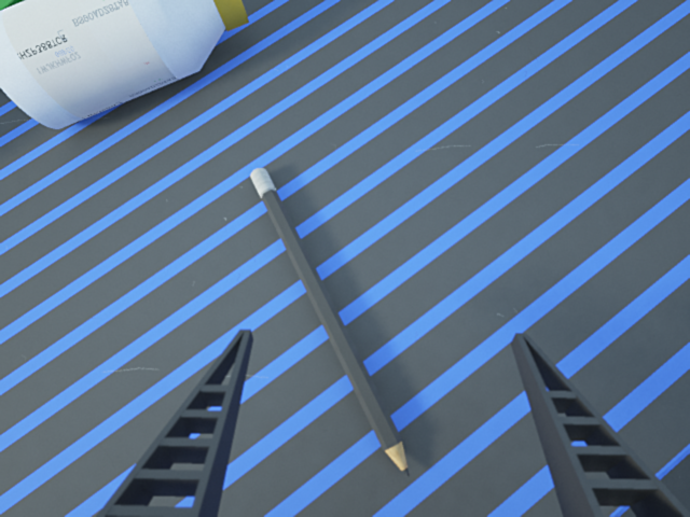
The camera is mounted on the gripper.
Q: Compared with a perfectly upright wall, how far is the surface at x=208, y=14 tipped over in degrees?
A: 13 degrees
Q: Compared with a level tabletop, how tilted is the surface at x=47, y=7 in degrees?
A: 7 degrees
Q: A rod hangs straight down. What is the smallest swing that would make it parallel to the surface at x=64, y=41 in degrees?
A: 47 degrees
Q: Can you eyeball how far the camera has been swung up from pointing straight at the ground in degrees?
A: 21 degrees
